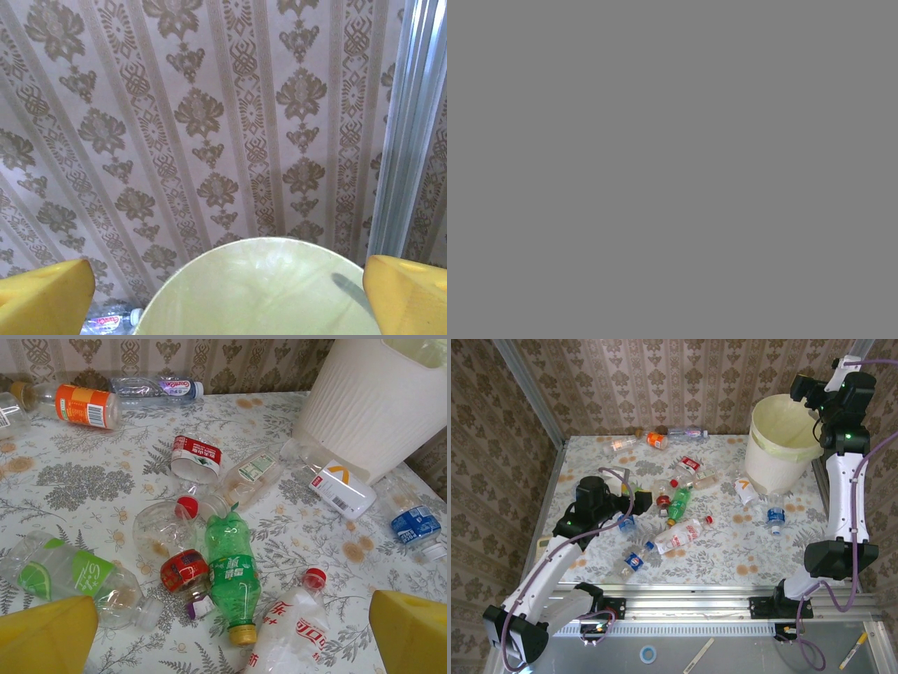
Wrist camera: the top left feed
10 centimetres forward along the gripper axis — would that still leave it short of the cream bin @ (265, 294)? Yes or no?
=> Yes.
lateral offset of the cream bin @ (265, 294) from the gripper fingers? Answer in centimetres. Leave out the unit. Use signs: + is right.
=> 5.6
